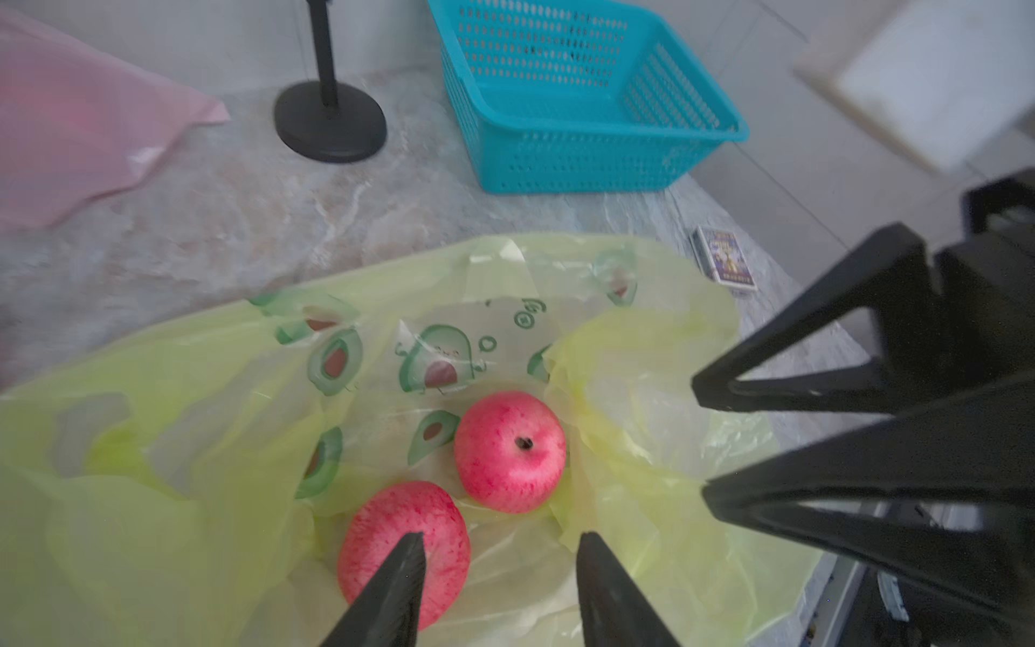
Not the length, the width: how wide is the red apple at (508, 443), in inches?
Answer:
approximately 2.8 in
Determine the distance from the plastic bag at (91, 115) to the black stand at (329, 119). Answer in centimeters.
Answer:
approximately 18.0 cm
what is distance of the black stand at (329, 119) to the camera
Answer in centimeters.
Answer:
approximately 38.0 cm
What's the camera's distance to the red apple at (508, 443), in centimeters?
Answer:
approximately 21.7 cm
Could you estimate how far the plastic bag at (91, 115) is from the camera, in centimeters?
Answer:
approximately 24.5 cm
